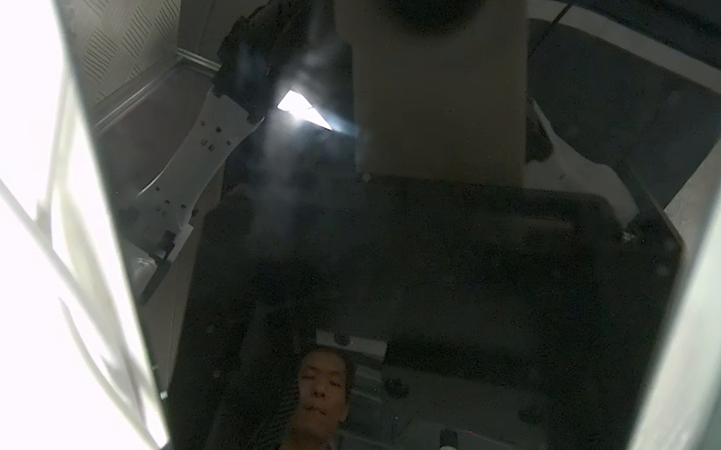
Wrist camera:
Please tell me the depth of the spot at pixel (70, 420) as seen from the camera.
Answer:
115 millimetres.
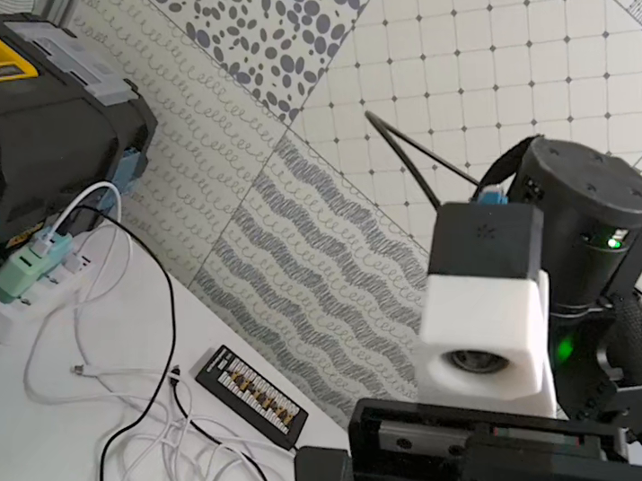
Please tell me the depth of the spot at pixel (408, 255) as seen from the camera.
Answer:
801 millimetres.
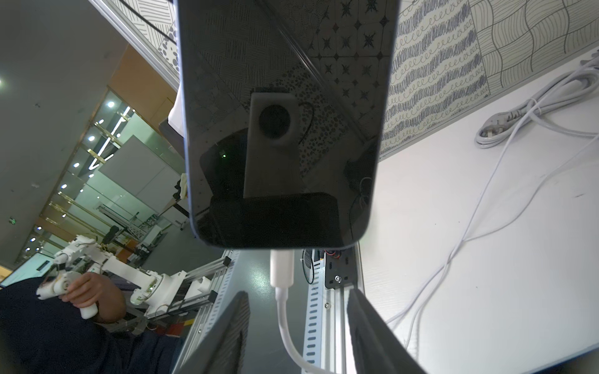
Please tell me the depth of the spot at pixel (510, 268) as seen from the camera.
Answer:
276 millimetres.
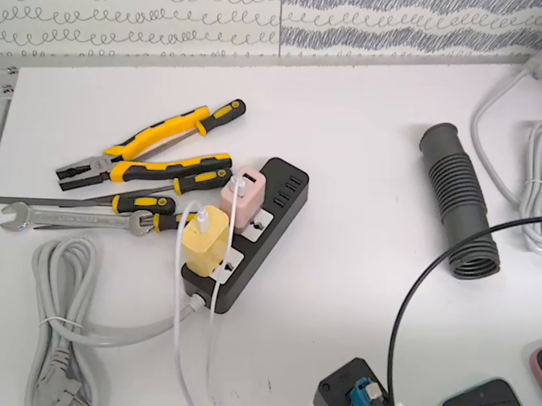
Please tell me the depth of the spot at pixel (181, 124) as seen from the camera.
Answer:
555 millimetres.
